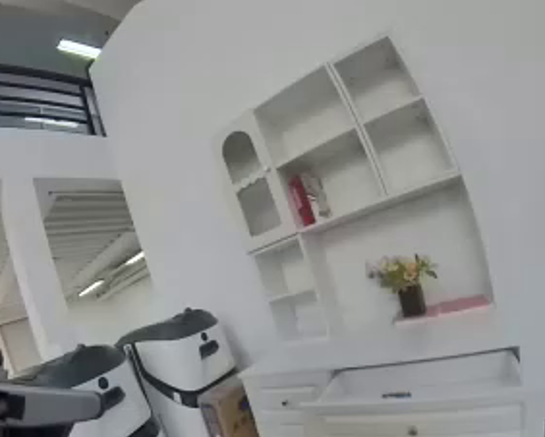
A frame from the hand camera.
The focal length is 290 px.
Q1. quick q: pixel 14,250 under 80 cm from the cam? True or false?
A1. False

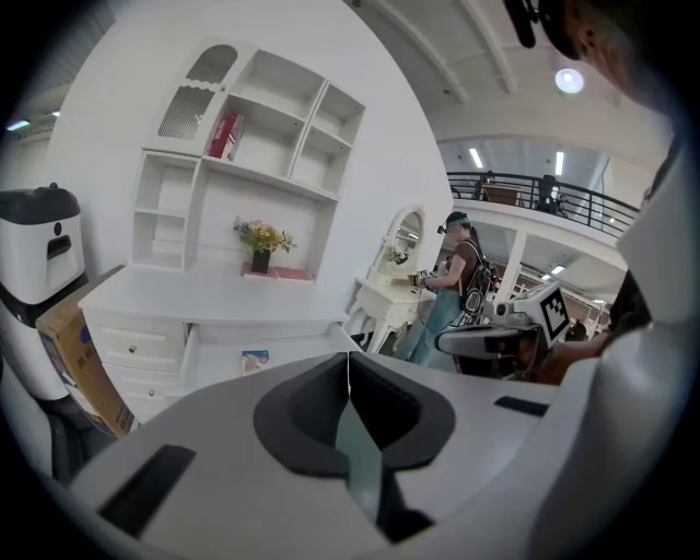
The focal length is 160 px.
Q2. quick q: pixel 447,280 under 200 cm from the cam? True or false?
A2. True

